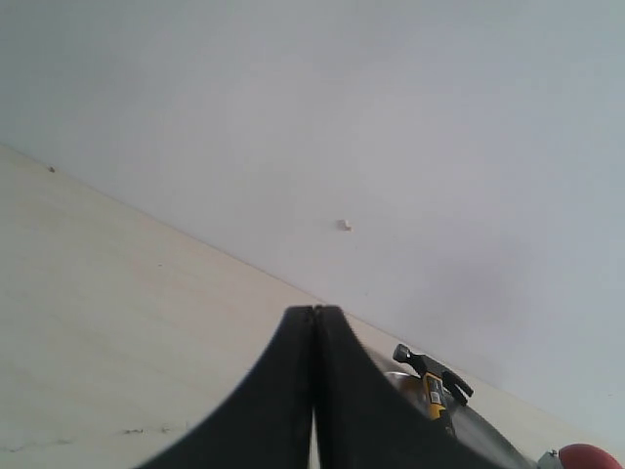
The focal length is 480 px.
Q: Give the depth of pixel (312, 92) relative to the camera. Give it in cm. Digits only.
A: 61.4
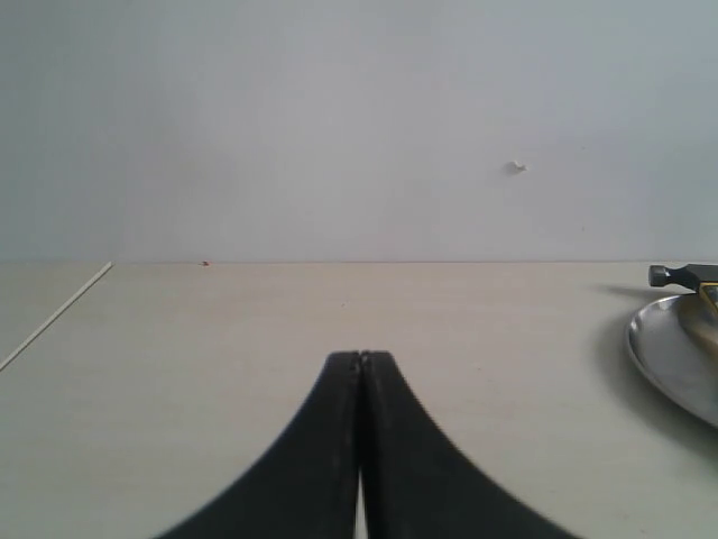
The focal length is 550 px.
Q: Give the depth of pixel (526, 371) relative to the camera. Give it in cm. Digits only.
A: 49.7
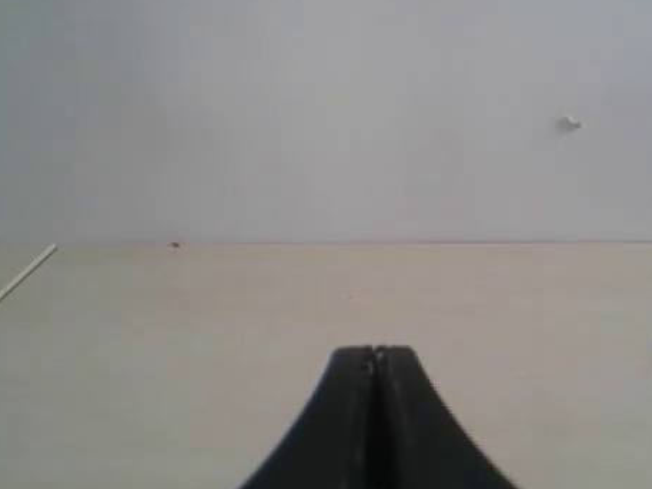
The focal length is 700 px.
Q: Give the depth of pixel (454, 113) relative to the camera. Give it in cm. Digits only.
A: 63.7
